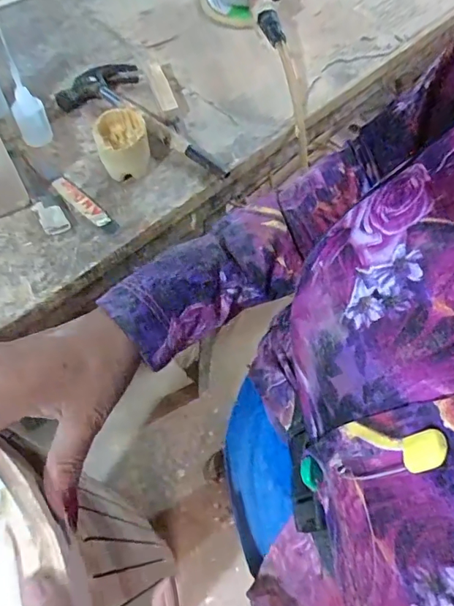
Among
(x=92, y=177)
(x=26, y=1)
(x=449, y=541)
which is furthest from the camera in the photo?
(x=26, y=1)

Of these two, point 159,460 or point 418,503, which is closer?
point 418,503

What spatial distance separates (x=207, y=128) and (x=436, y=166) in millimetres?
432

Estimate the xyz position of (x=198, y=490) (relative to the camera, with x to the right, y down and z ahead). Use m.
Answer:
(-0.069, 0.455, 1.126)

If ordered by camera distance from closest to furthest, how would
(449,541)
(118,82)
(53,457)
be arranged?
(449,541) → (53,457) → (118,82)

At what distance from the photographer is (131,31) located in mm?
665

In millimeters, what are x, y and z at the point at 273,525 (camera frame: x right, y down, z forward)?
(27, 128, 268)

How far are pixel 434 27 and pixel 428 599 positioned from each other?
2.512ft

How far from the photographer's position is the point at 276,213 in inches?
12.43

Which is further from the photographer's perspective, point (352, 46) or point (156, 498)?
point (156, 498)

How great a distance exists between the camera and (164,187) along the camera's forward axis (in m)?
0.529

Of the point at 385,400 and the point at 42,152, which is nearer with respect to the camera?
the point at 385,400

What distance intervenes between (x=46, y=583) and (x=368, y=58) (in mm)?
684

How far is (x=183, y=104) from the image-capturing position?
0.588 m

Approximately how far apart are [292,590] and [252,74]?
1.892ft

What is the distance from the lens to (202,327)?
1.016 feet

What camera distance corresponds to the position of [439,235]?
0.174 m

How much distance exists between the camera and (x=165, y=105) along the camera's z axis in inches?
22.10

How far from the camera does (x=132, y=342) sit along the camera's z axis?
0.930 feet

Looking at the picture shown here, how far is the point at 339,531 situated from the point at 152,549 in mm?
969

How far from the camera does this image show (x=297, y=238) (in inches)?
12.22

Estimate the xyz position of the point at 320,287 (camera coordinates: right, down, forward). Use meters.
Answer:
(0.043, -0.007, 0.216)

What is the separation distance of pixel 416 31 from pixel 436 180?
621mm
